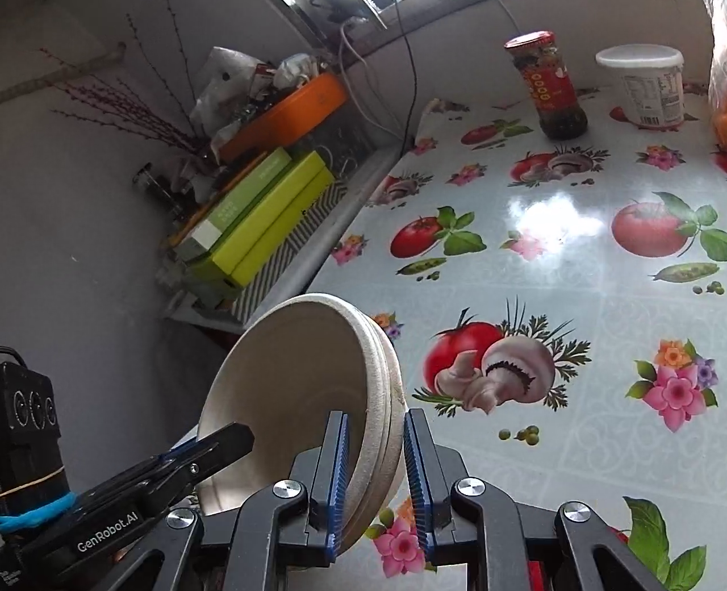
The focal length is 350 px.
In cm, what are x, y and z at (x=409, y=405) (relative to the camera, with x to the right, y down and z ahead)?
(3.3, 7.9, 24.2)

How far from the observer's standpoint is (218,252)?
0.490 meters

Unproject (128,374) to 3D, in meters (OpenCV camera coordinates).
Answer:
(-0.757, 0.234, 0.918)

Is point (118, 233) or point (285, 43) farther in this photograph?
point (118, 233)

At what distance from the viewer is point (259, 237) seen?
0.531m

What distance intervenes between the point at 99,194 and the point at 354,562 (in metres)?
1.184

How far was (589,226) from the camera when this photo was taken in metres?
0.247

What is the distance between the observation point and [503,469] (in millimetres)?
170

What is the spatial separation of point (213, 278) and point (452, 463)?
54.9cm

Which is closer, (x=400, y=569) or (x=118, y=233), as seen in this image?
(x=400, y=569)

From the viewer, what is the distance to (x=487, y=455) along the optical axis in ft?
0.599

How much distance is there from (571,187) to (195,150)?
87.5cm

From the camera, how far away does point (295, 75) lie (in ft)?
1.804

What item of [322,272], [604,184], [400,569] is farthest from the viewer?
[322,272]

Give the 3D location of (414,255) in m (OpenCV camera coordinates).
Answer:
(0.053, -0.043, 0.366)

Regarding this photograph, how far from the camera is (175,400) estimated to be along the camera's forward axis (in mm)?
1025

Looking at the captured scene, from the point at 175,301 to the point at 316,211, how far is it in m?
0.602

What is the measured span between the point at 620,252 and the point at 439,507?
244 millimetres

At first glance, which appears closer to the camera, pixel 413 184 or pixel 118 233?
pixel 413 184

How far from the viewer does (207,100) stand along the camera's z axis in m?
0.597

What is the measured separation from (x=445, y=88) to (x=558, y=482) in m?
0.638

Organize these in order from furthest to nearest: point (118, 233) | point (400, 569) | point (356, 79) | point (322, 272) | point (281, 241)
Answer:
point (118, 233) → point (356, 79) → point (281, 241) → point (322, 272) → point (400, 569)

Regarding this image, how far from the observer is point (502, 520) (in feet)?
0.195
